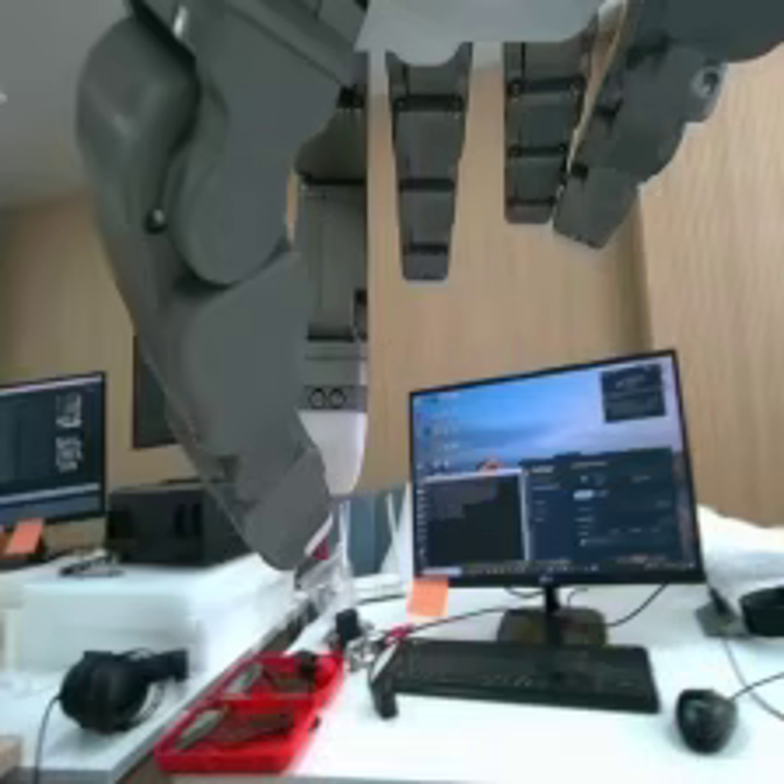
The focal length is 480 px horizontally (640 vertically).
Does the mouse located at x=705, y=719 fall short of being as far from the camera as the monitor located at x=582, y=474?

yes

If a sonar at the camera pinged, whose echo would come back first, the monitor located at x=582, y=474 or the mouse located at x=705, y=719?

the mouse

In a left-to-right scan of the image, is the monitor located at x=582, y=474 met after or before the midpoint?

after

Poking the monitor located at x=582, y=474 so it moves toward the image's vertical centre line: right or left side?

right

